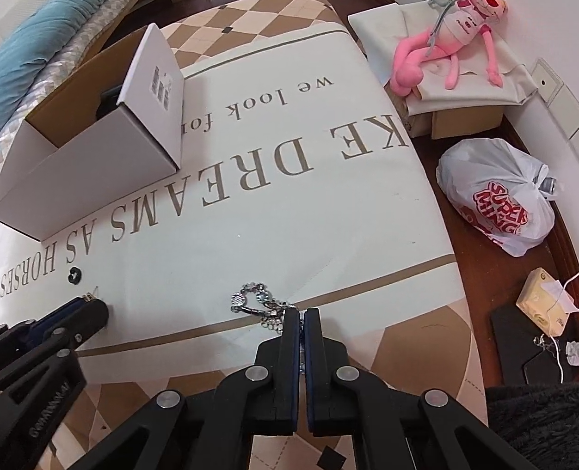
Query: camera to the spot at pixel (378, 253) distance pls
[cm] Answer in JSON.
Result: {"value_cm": 14.1}
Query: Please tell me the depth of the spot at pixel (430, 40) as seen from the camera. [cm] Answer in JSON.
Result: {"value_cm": 49.5}
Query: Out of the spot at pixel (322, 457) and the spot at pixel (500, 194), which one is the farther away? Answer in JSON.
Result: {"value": "spot at pixel (500, 194)"}
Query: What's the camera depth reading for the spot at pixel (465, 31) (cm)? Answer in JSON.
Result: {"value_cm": 44.2}
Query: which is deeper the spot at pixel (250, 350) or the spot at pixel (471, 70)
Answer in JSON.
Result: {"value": "spot at pixel (471, 70)"}
